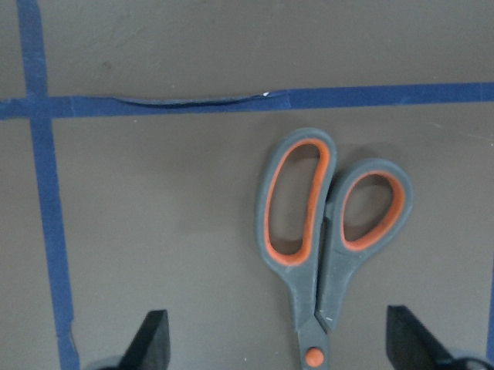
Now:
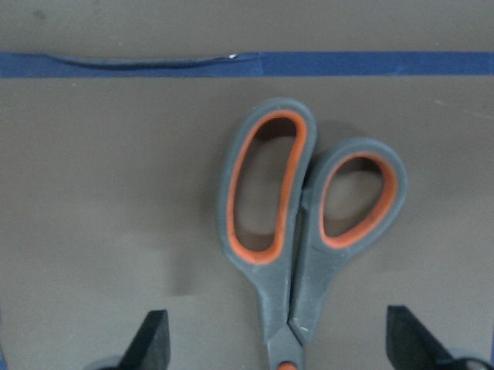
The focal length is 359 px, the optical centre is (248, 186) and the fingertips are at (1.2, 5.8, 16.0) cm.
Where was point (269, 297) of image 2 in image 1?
[299, 293]
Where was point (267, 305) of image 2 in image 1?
[298, 300]
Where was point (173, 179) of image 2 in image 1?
[218, 196]
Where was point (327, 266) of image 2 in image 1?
[347, 266]
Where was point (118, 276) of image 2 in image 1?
[171, 277]
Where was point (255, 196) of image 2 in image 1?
[286, 209]
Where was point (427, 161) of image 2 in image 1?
[429, 175]
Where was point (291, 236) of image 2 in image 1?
[317, 242]
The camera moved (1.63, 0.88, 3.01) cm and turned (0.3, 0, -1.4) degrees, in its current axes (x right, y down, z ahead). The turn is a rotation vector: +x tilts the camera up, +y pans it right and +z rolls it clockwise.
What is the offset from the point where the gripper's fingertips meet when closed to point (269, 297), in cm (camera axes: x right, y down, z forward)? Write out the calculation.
Match in image 1: (299, 293)
Lens distortion: small
With the camera's turn undone = (299, 293) rotated by (-0.3, 0, 1.4) degrees = (296, 296)
Parallax in x = 296 - 269 = 27 px
Pixels from centre = 296 - 248 = 48 px
Depth = (focal length * move right - pixels from centre * move ahead) / parallax = (359 * 1.63 - 48 * 3.01) / 27 = (585.17 - 144.48) / 27 = 440.69 / 27 = 16.3 cm
Right of the camera = (x - centre x) * depth / focal length = (269 - 248) * 16.3 / 359 = 1.0 cm
Down from the camera = (y - centre y) * depth / focal length = (297 - 186) * 16.3 / 359 = 5.0 cm
Offset = (right, down, depth) - fingertips = (1.0, 5.0, 16.3) - (1.2, 5.8, 16.0) = (-0.2, -0.8, 0.3) cm
Between the fingers? yes
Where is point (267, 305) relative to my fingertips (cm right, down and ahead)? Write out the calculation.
Match in image 1: (298, 300)
Lens distortion: small
With the camera's turn undone = (298, 300) rotated by (-0.3, 0, 1.4) degrees = (295, 303)
Parallax in x = 295 - 267 = 28 px
Pixels from centre = 295 - 248 = 47 px
Depth = (focal length * move right - pixels from centre * move ahead) / parallax = (359 * 1.63 - 47 * 3.01) / 28 = (585.17 - 141.47) / 28 = 443.7 / 28 = 15.8 cm
Right of the camera = (x - centre x) * depth / focal length = (267 - 248) * 15.8 / 359 = 0.8 cm
Down from the camera = (y - centre y) * depth / focal length = (305 - 186) * 15.8 / 359 = 5.2 cm
Offset = (right, down, depth) - fingertips = (0.8, 5.2, 15.8) - (1.2, 5.8, 16.0) = (-0.4, -0.6, -0.2) cm
Between the fingers? yes
